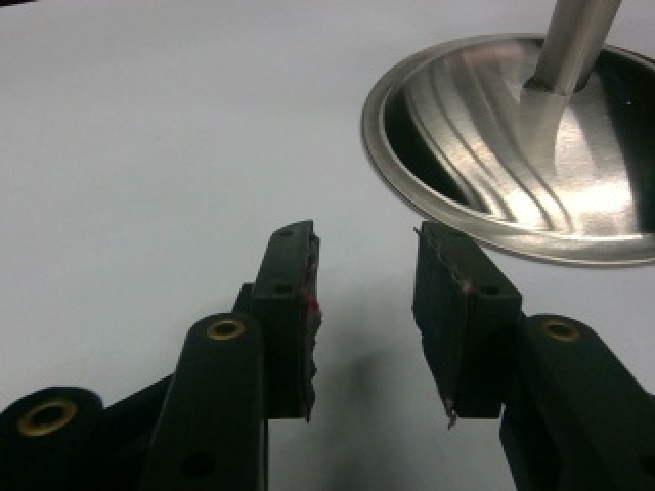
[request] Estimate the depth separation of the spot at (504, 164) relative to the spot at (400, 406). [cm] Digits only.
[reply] 4.7
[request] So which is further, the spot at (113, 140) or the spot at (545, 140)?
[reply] spot at (113, 140)
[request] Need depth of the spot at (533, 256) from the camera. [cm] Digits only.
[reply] 13.6
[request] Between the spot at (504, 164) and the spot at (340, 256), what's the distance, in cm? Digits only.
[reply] 6.9
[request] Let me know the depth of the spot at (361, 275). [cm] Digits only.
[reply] 13.8
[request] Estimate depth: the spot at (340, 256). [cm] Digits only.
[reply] 14.3
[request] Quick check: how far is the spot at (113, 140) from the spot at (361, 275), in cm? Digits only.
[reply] 12.9
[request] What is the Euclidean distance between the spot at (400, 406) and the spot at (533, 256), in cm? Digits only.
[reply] 6.3
